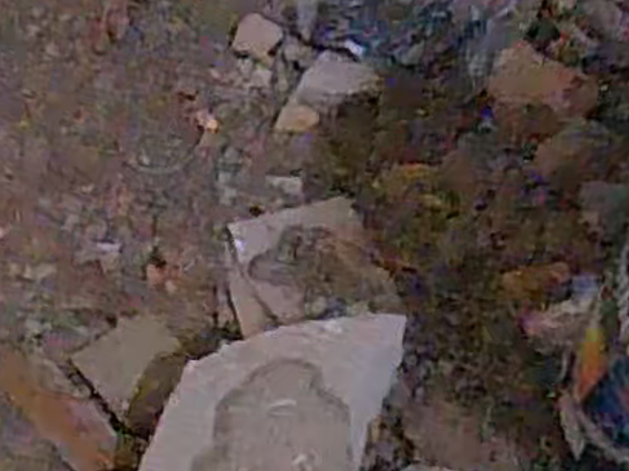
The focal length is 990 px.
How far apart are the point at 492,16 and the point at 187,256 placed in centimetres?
39.6

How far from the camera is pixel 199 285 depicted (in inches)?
32.74

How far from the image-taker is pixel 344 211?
2.985 feet

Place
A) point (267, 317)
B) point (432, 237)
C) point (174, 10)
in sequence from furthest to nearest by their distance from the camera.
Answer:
1. point (174, 10)
2. point (432, 237)
3. point (267, 317)

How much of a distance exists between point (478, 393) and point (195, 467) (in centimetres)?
26.5

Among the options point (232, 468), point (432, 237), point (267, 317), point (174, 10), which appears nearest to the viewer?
point (232, 468)

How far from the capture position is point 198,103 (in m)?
0.96

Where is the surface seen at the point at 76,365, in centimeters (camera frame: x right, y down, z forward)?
(-18.7, 10.3, 76.4)

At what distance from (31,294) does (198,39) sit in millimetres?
342

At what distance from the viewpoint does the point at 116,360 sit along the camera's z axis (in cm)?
77.0

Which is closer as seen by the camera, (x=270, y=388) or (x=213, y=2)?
(x=270, y=388)

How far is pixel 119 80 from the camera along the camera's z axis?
95.4 centimetres

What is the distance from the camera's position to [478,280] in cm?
89.0

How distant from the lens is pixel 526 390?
82.5cm

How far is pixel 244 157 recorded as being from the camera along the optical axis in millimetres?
933

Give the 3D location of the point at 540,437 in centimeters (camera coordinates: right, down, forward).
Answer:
(17.3, 15.8, 79.5)

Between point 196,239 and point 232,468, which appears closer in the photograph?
point 232,468

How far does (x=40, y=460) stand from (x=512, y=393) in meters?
0.38

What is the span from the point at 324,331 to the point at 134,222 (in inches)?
8.90

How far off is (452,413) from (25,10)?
57.4 centimetres

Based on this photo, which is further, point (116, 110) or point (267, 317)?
point (116, 110)

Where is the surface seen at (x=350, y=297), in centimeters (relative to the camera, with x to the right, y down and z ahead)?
(3.0, 5.3, 85.3)

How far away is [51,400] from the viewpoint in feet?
2.43
